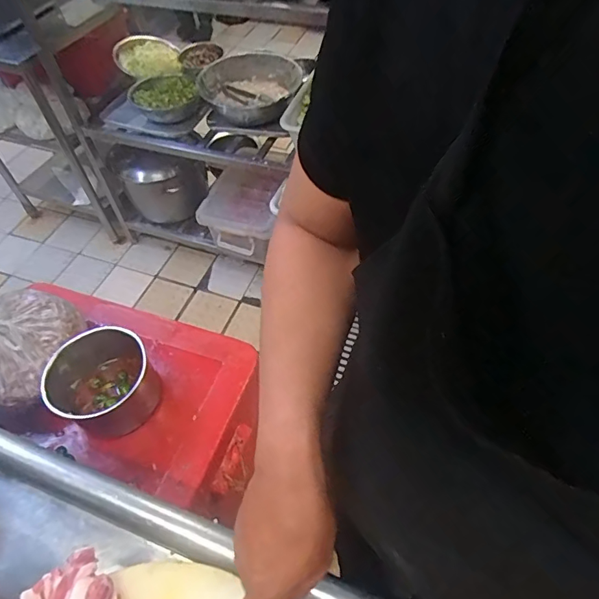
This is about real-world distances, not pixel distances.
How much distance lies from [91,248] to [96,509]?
1595 millimetres

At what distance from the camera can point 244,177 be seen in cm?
166.1

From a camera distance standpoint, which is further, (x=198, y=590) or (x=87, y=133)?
(x=87, y=133)

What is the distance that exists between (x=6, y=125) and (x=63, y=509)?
156.8 centimetres

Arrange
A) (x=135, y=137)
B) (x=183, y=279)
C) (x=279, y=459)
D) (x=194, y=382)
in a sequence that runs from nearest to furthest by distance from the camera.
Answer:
(x=279, y=459)
(x=194, y=382)
(x=135, y=137)
(x=183, y=279)

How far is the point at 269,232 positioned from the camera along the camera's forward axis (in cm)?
153.5

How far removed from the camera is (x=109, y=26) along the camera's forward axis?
1605 mm

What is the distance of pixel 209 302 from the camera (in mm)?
1730

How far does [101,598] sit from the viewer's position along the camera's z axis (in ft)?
1.418

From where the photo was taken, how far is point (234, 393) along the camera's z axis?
95.9cm

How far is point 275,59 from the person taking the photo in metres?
1.540

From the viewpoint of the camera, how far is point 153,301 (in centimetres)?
172.3

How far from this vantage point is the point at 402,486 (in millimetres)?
318

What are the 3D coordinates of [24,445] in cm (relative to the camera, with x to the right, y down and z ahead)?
(-38.3, 20.3, 61.8)

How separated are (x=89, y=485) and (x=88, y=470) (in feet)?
0.075

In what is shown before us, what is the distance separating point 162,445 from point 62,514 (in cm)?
29.7

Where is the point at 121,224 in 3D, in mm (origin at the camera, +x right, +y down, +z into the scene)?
(-782, -329, 1955)

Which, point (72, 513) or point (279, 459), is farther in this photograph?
point (72, 513)

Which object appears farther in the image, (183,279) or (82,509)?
(183,279)

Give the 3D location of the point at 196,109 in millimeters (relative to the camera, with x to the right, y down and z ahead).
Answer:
(-345, -633, 1483)

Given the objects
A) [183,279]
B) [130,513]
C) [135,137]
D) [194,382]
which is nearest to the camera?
[130,513]

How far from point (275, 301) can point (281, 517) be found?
0.184 m

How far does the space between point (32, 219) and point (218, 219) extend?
1009mm
